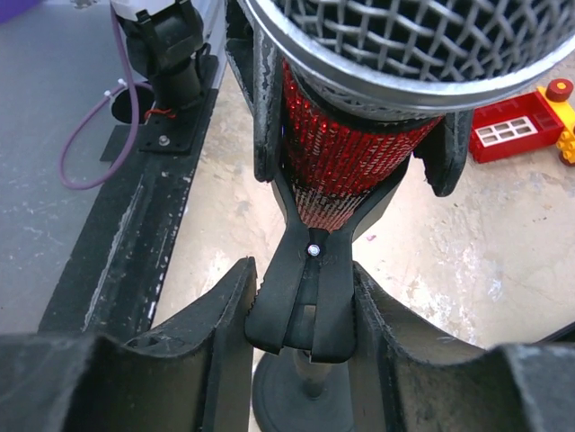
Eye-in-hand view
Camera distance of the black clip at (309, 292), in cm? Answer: 11.6 centimetres.
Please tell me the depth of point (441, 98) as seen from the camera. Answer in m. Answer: Estimated at 0.061 metres.
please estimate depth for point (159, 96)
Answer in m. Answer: Depth: 0.529 metres.
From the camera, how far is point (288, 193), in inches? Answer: That's 4.7 inches.
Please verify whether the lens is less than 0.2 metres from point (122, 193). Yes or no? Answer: No.
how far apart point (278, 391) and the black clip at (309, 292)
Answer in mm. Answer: Best guess: 261 millimetres.
